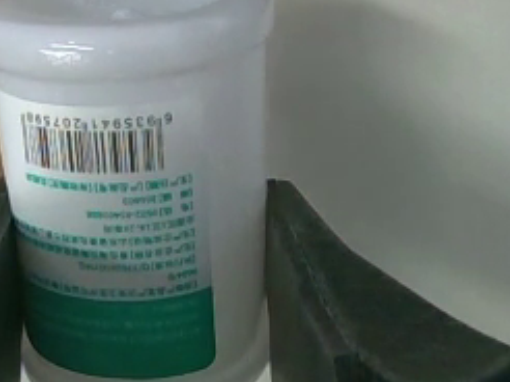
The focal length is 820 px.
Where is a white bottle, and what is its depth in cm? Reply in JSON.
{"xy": [125, 67], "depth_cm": 10.7}
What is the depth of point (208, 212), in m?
0.12
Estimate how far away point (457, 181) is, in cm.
18.5
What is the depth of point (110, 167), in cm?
11.2
